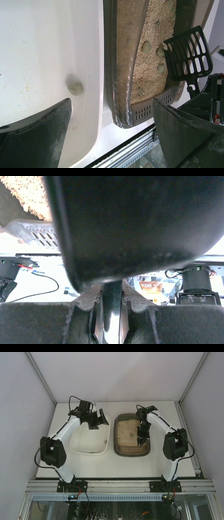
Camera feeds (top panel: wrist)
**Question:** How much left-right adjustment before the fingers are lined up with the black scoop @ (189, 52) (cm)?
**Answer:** 18.6 centimeters right

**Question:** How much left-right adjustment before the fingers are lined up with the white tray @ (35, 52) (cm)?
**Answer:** 12.7 centimeters left

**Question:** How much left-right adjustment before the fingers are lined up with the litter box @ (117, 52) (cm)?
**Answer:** 1.1 centimeters right

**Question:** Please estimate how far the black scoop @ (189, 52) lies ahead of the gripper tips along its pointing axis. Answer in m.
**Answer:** 0.183 meters

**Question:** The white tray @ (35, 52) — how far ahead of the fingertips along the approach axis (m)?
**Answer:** 0.104 meters

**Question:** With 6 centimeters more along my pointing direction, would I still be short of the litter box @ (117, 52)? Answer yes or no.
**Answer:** yes

